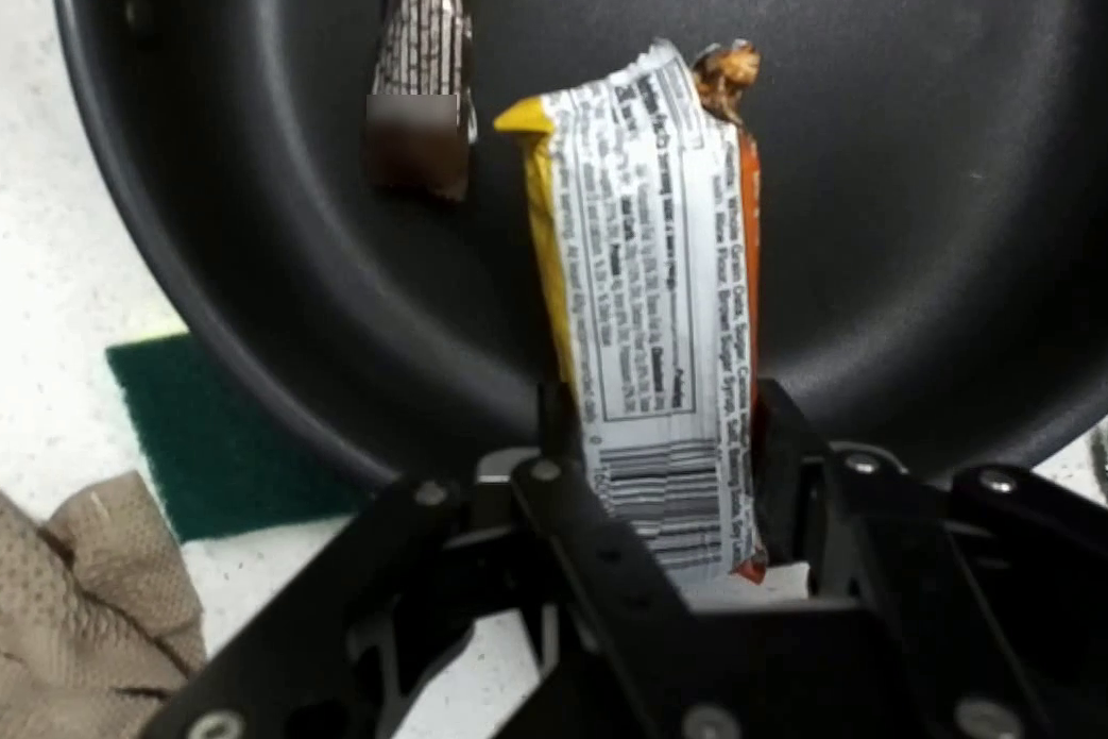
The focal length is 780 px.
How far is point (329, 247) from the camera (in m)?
0.23
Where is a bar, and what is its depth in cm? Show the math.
Pixel: (644, 259)
Endpoints: (556, 344), (753, 293)
Apparent size = √((753 - 556)² + (344 - 293)²) = 203 px
True size ≈ 4.0 cm
Distance from the camera = focal length · true size / apparent size = 780 · 4.0 / 203 = 15.4 cm
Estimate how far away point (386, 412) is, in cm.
22.2
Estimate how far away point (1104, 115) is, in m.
0.21
